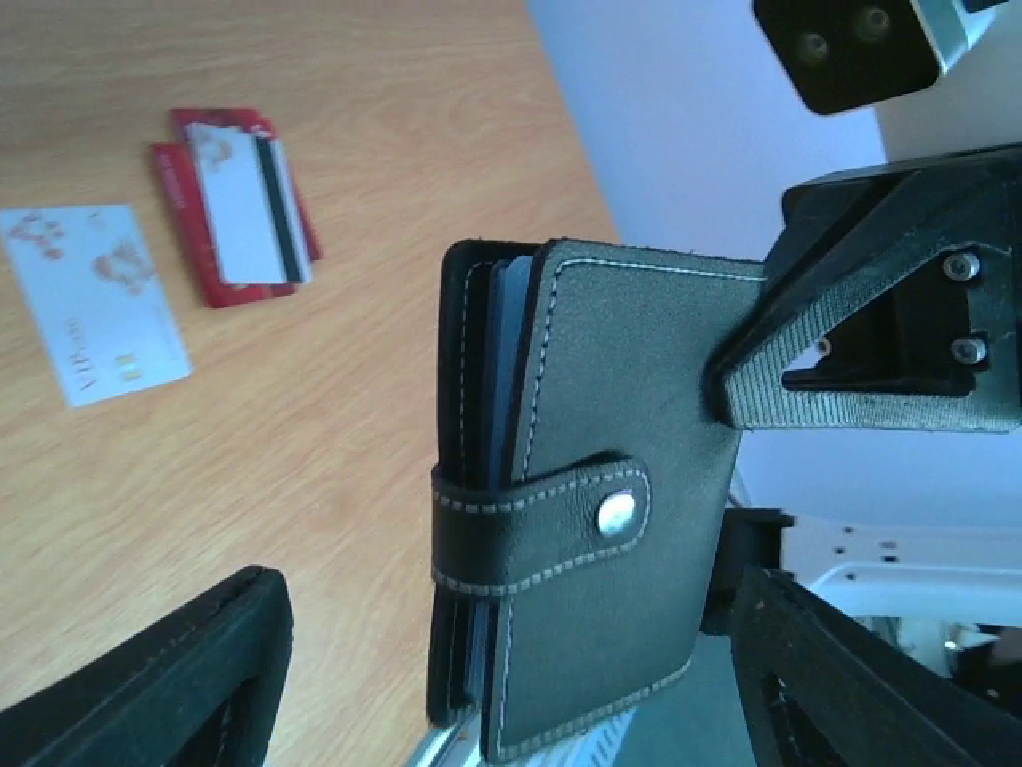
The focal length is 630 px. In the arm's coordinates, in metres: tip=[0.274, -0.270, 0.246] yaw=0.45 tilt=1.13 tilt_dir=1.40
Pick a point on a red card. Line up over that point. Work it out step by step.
Red card: pixel (171, 158)
Going straight down, the gripper lands at: (31, 608)
Gap right in the picture ≈ 0.004 m
Gap up in the picture ≈ 0.210 m
Picture right, in the arm's axes = (cos(yaw), sin(yaw)) = (cos(0.45), sin(0.45)) = (0.900, 0.435)
Picture up, in the arm's axes = (-sin(yaw), cos(yaw)) = (-0.435, 0.900)
Move = gap right × picture right + gap up × picture up = 0.004 × (0.900, 0.435) + 0.210 × (-0.435, 0.900) = (-0.088, 0.191) m
New position = tip + move = (0.274, -0.270) + (-0.088, 0.191) = (0.186, -0.079) m
Length of the move = √((-0.088)² + 0.191²) = 0.210 m
Lined up before the move (within 0.02 m)? 0.210 ≥ 0.02, so no
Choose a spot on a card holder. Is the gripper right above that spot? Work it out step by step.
Card holder: pixel (586, 555)
Going straight down, the gripper lands at: (31, 608)
Gap right in the picture ≈ 0.031 m
Gap up in the picture ≈ 0.009 m
Picture right, in the arm's axes = (cos(yaw), sin(yaw)) = (cos(0.45), sin(0.45)) = (0.900, 0.435)
Picture up, in the arm's axes = (-sin(yaw), cos(yaw)) = (-0.435, 0.900)
Move = gap right × picture right + gap up × picture up = 0.031 × (0.900, 0.435) + 0.009 × (-0.435, 0.900) = (0.024, 0.022) m
New position = tip + move = (0.274, -0.270) + (0.024, 0.022) = (0.298, -0.248) m
Length of the move = √(0.024² + 0.022²) = 0.033 m
Lined up (within 0.02 m)? 0.033 ≥ 0.02, so no
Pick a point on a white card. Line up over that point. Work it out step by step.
White card: pixel (80, 259)
Going straight down, the gripper lands at: (31, 608)
Gap right in the picture ≈ -0.019 m, ignoring height (the point only appears right of the landing spot because of the viewpoint)
Gap up in the picture ≈ 0.143 m
Picture right, in the arm's axes = (cos(yaw), sin(yaw)) = (cos(0.45), sin(0.45)) = (0.900, 0.435)
Picture up, in the arm's axes = (-sin(yaw), cos(yaw)) = (-0.435, 0.900)
Move = gap right × picture right + gap up × picture up = -0.019 × (0.900, 0.435) + 0.143 × (-0.435, 0.900) = (-0.079, 0.120) m
New position = tip + move = (0.274, -0.270) + (-0.079, 0.120) = (0.195, -0.150) m
Length of the move = √((-0.079)² + 0.120²) = 0.144 m
Lined up before the move (within 0.02 m)? 0.144 ≥ 0.02, so no
